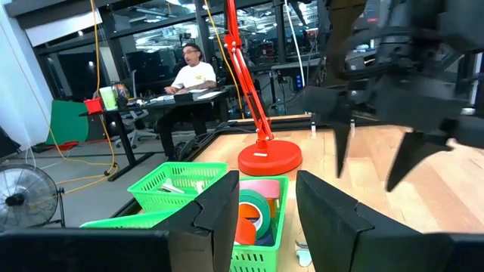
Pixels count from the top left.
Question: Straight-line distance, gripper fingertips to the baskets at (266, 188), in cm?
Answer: 25.8 cm.

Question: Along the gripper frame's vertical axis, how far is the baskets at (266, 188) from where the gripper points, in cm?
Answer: 13.7 cm down.

